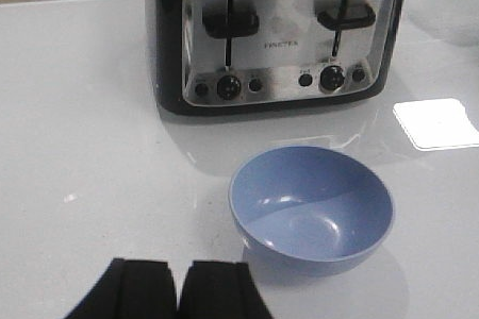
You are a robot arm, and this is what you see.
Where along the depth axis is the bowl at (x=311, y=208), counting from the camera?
Approximately 49.2 cm

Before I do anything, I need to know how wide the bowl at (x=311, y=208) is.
Approximately 13.2 cm

